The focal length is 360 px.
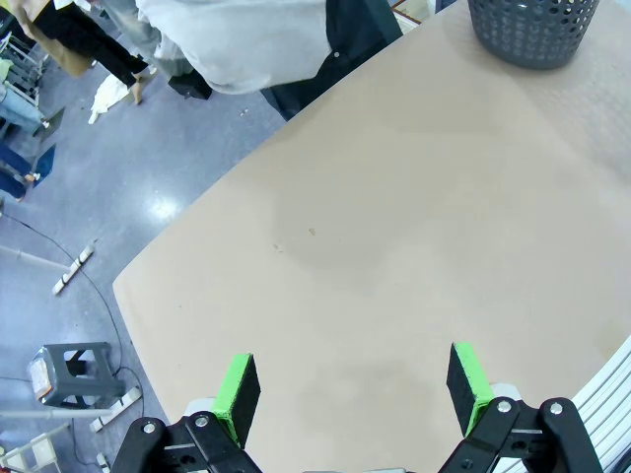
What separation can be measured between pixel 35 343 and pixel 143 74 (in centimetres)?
209.1

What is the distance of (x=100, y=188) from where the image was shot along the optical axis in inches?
78.83

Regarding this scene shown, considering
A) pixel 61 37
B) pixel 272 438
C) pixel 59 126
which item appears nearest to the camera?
pixel 272 438

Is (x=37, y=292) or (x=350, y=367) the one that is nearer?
(x=350, y=367)

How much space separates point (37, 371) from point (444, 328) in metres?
1.759

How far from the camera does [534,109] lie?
0.431m

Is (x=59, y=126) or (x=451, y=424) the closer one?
(x=451, y=424)

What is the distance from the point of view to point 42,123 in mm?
2475

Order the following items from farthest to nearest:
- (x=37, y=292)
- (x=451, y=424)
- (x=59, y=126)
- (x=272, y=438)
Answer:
(x=59, y=126) → (x=37, y=292) → (x=272, y=438) → (x=451, y=424)

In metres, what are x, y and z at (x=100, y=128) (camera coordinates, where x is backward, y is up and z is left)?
(-2.201, 0.829, 1.574)

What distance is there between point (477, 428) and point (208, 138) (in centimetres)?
191.7

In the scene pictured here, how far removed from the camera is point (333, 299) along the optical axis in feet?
1.498

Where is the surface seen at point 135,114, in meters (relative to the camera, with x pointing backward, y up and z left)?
(-2.090, 0.853, 1.203)

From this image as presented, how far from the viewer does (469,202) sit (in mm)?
431

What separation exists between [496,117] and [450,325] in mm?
301

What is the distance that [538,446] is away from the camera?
2.88 inches

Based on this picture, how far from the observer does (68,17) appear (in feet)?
4.571

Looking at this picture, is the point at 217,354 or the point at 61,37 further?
the point at 61,37

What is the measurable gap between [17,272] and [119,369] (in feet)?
5.168

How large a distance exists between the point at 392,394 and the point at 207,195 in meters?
0.416

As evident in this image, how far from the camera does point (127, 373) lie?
5.167 ft

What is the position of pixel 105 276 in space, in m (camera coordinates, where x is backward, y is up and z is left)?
(-1.785, -0.200, 1.192)

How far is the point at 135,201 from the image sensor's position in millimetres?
1849
